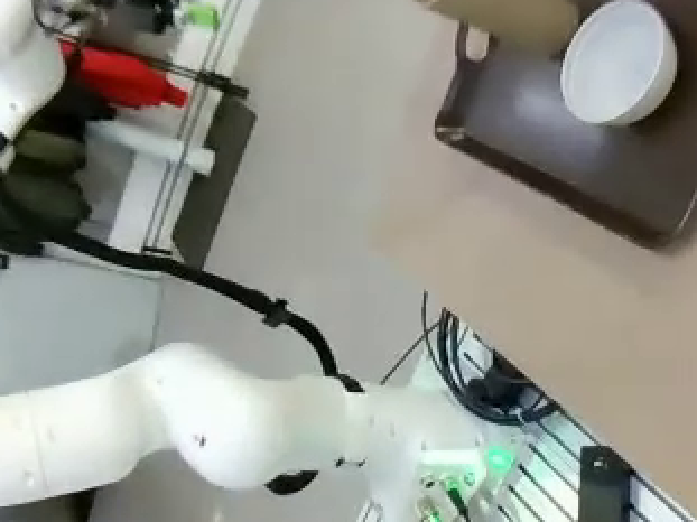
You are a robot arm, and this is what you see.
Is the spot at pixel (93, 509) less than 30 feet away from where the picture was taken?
Yes.
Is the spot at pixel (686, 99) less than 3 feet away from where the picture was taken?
Yes.
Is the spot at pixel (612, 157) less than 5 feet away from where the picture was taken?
Yes.
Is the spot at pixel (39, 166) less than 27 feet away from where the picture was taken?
Yes.
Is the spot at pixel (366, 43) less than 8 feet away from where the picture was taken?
No.
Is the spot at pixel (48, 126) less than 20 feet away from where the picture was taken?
Yes.
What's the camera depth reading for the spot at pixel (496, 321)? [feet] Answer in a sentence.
I'd estimate 2.6 feet.
